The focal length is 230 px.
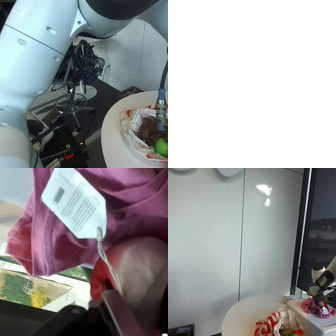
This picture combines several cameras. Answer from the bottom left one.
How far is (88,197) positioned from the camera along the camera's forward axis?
0.461ft

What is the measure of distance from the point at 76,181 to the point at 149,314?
0.286 feet

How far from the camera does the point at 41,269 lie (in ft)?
0.59

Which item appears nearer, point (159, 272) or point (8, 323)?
point (159, 272)

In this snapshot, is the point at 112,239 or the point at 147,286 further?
the point at 112,239

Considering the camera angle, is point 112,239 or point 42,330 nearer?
point 42,330

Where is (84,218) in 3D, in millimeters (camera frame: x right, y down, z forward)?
(0, -21, 147)

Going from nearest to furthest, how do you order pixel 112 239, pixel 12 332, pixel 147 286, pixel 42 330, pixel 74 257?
pixel 42 330 < pixel 147 286 < pixel 112 239 < pixel 74 257 < pixel 12 332

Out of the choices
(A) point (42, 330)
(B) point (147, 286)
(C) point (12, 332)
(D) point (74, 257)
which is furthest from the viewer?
(C) point (12, 332)

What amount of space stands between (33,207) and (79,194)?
3.9 cm

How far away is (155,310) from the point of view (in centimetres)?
12.8

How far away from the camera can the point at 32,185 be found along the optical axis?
0.573 ft

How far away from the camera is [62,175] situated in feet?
0.46

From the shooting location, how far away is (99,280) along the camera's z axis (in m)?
0.15

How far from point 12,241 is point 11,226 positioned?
23 millimetres

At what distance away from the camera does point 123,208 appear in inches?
5.44

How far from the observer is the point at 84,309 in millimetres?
118

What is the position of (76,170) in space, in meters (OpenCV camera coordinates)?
(-0.004, -0.047, 0.137)

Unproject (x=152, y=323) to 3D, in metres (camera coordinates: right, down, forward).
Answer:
(0.039, 0.040, 0.129)

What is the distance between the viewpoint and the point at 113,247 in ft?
0.47

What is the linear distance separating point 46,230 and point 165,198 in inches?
3.07

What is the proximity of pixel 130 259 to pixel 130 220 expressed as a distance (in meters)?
0.03

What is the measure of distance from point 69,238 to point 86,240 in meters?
0.01
